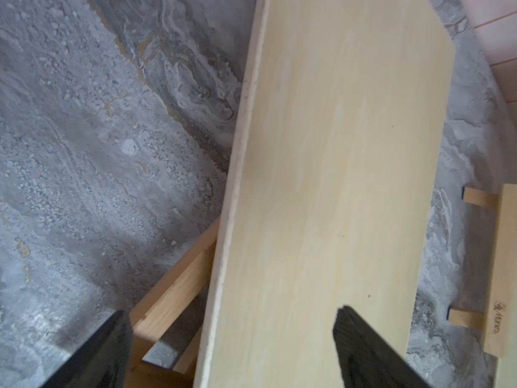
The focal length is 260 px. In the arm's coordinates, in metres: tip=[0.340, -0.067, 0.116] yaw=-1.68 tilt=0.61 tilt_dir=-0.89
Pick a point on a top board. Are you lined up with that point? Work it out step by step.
Top board: at (321, 239)
Where the gripper would land, going straight down: (186, 259)
Offset right in the picture ~ 0.087 m
Offset up in the picture ~ 0.005 m
Picture right, in the arm's axes = (cos(yaw), sin(yaw)) = (cos(-1.68), sin(-1.68)) = (-0.109, -0.994)
Picture up, in the arm's axes = (-sin(yaw), cos(yaw)) = (0.994, -0.109)
Move = offset right * picture right + offset up * picture up = 0.087 * (-0.109, -0.994) + 0.005 * (0.994, -0.109) = (-0.005, -0.087) m
New position = tip + move = (0.340, -0.067) + (-0.005, -0.087) = (0.335, -0.154) m
Length of the move = sqrt((-0.005)**2 + (-0.087)**2) = 0.087 m
Lined up (within 0.02 m)? 0.087 >= 0.02, so no
